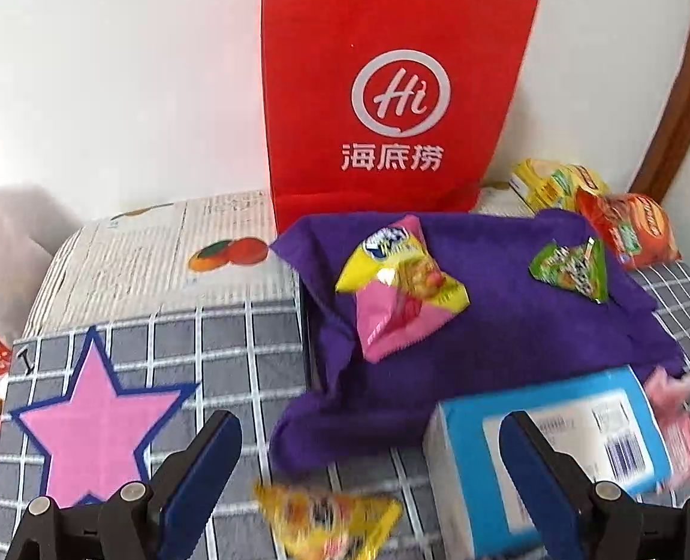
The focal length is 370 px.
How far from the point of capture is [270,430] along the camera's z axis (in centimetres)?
22.9

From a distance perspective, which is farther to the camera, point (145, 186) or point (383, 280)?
point (145, 186)

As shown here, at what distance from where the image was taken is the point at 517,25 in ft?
0.775

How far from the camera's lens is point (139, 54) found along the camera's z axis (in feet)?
0.957

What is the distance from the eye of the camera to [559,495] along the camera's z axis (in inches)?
2.44

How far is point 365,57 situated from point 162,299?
269 millimetres

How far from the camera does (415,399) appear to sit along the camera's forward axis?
0.244m

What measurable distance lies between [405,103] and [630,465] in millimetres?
319

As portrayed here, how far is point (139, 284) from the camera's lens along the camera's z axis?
0.326 meters

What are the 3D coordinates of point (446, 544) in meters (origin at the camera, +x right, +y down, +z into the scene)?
(0.057, 0.153, 0.167)

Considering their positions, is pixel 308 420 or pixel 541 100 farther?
pixel 541 100

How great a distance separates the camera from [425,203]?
1.234ft

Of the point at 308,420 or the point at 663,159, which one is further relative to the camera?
the point at 663,159

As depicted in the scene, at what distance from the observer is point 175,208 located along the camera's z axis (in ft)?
1.370

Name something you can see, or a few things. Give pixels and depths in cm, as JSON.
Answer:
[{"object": "pink star", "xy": [93, 427], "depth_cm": 21.5}]

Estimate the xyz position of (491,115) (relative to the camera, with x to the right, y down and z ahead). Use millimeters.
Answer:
(135, -161, 307)

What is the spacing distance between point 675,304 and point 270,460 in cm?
49.6

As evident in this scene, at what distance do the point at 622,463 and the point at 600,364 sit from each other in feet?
0.443
